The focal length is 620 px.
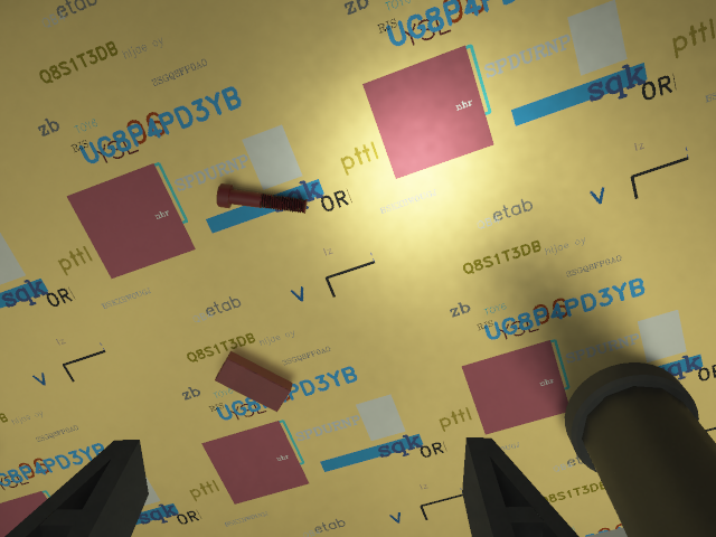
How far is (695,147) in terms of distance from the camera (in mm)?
392

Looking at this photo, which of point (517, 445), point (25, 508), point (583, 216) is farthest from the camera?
point (25, 508)

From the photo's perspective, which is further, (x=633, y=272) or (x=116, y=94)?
(x=633, y=272)

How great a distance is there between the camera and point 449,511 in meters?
0.504

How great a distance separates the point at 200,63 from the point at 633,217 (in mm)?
294

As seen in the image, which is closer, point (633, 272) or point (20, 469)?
point (633, 272)

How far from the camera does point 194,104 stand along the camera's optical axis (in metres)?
0.392

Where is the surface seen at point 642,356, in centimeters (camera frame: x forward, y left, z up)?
(44.7, -20.4, -6.3)

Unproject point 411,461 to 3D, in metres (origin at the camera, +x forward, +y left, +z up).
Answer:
(0.487, -0.042, -0.151)

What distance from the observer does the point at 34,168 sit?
16.16 inches

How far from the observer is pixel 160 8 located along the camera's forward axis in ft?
1.221

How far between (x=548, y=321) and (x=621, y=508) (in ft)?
0.417

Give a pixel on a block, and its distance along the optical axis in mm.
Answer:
(253, 382), 451 mm

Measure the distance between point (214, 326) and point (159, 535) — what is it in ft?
0.677

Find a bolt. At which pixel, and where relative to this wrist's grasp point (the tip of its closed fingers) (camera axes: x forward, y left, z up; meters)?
(257,199), offset (0.284, 0.054, 0.081)

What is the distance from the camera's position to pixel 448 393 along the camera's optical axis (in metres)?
0.463

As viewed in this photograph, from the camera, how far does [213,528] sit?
0.518 meters

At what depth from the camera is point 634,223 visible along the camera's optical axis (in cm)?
41.1

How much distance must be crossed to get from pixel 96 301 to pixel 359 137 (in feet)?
0.726
